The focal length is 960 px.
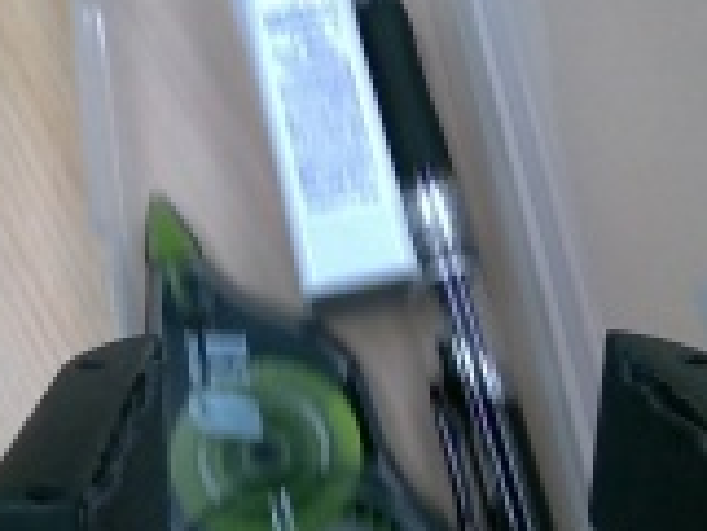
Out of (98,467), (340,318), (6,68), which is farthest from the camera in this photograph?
(6,68)

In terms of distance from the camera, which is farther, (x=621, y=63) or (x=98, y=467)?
(x=621, y=63)

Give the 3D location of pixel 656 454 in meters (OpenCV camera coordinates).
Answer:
(0.028, 0.018, 0.089)

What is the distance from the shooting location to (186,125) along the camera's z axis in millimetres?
189

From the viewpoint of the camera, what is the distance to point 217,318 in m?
0.161

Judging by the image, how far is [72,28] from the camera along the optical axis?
0.647ft

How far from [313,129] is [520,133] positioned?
4.4cm

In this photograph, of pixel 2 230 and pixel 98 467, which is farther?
pixel 2 230

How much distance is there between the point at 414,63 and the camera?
18.0cm

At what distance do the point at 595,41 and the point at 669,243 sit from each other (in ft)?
0.145

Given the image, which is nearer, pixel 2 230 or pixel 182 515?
pixel 182 515

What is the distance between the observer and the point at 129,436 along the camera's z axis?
0.273 ft

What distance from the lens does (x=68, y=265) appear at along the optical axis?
178 millimetres

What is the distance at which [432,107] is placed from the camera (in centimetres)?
17.9

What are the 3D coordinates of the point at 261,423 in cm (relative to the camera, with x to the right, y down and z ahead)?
(-1.5, 2.6, 15.2)

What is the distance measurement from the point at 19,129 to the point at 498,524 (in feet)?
0.390

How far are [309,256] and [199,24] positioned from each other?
2.57 inches

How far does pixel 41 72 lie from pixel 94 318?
0.180ft

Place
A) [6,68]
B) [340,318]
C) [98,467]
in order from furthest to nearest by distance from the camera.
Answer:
[6,68] → [340,318] → [98,467]

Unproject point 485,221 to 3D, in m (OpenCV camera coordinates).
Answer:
(0.024, -0.008, 0.181)

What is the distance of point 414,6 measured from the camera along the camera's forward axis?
0.650 feet

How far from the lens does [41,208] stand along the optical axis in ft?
0.599
